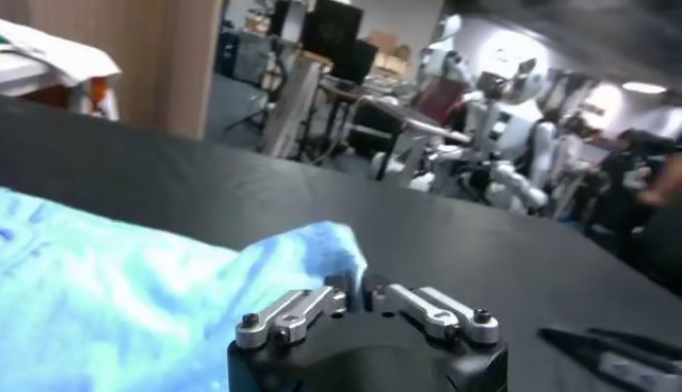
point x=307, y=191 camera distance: 0.52 m.
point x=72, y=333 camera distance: 0.20 m.
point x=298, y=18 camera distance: 2.81 m.
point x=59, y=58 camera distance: 0.76 m.
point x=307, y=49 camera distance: 2.13 m.
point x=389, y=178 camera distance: 2.91 m.
